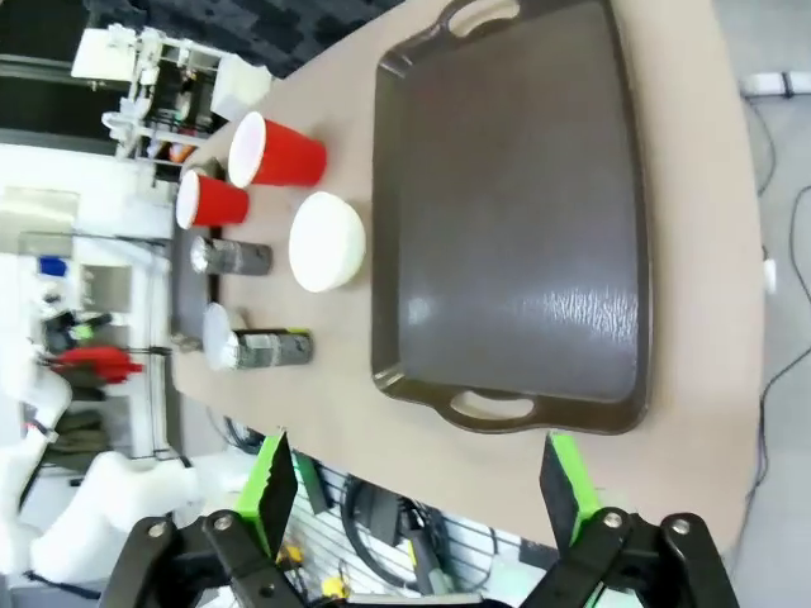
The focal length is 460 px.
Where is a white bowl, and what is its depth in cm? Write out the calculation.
Location: (327, 234)
Edges: (327, 193), (327, 289)
Apparent size = 289 - 193 = 96 px
Real size ~ 10.9 cm
Distance = focal length * real size / apparent size = 460 * 10.9 / 96 = 52.2 cm
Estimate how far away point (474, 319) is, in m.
0.417
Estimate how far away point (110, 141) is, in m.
3.298
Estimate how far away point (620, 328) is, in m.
0.320
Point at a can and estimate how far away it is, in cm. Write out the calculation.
Location: (216, 256)
Edges: (229, 273), (232, 241)
Apparent size = sqrt((232 - 229)**2 + (273 - 241)**2) = 32 px
Real size ~ 4.7 cm
Distance = focal length * real size / apparent size = 460 * 4.7 / 32 = 67.6 cm
